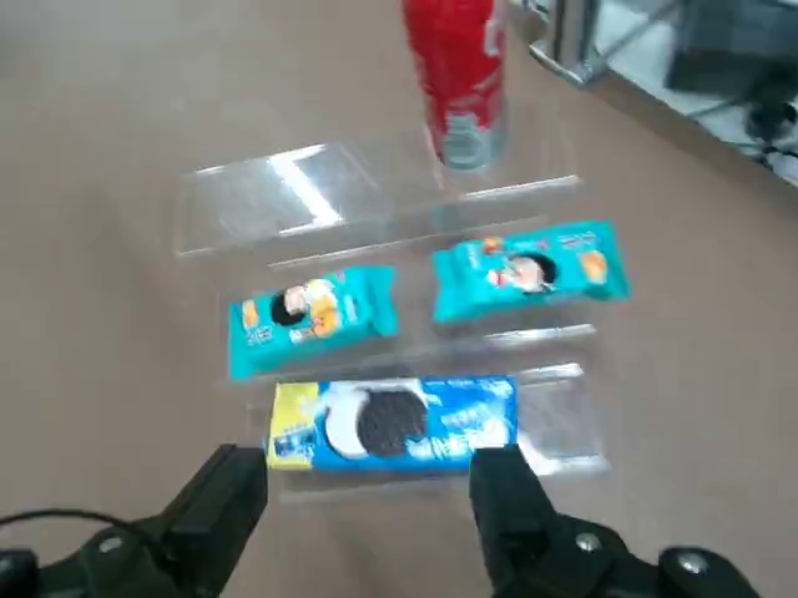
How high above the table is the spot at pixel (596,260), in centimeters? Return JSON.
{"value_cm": 12.8}

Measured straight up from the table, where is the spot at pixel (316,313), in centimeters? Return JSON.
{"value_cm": 13.0}

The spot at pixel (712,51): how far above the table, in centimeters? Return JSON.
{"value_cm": 5.0}

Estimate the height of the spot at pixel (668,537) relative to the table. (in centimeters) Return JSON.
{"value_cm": 0.0}

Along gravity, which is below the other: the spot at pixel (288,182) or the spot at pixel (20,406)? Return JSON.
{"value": "spot at pixel (20,406)"}

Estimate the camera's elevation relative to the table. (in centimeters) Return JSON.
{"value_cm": 41.8}

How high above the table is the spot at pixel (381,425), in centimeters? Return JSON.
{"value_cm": 8.7}

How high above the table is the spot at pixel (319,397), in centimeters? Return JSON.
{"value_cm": 8.6}

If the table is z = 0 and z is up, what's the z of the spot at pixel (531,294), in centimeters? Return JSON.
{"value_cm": 12.6}

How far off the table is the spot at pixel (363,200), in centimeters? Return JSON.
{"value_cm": 14.8}

